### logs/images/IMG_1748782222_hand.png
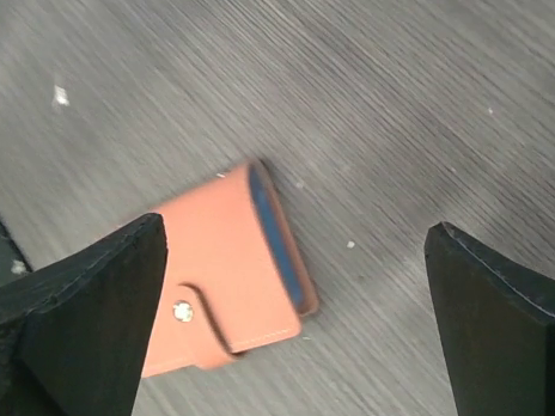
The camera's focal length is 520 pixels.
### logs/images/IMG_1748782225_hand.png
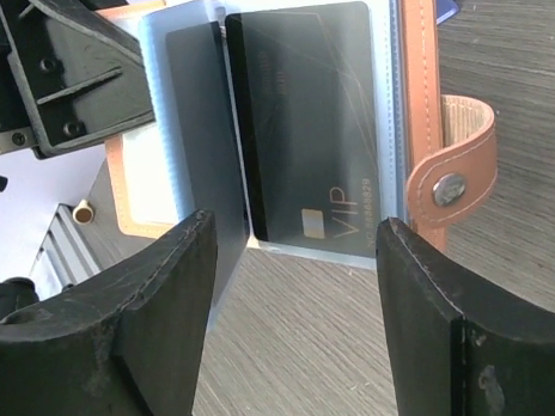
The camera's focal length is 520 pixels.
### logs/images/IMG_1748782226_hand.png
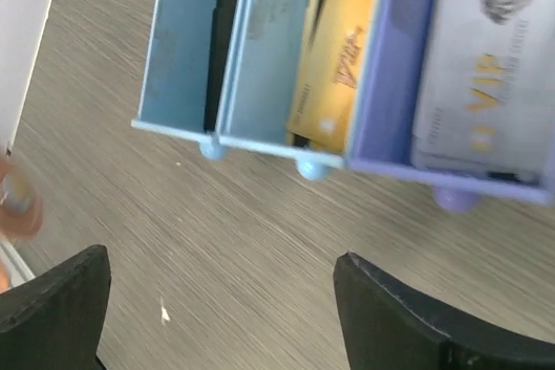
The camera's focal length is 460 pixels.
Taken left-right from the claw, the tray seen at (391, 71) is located 3.0 inches to the right.
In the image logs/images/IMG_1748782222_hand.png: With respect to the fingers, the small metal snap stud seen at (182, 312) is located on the left.
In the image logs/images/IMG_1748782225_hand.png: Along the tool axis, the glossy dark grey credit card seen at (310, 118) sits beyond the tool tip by 1.4 inches.
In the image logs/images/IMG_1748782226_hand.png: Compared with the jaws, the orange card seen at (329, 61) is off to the right.
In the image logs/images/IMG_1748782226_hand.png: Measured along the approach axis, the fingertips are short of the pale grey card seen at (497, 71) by 4.0 inches.
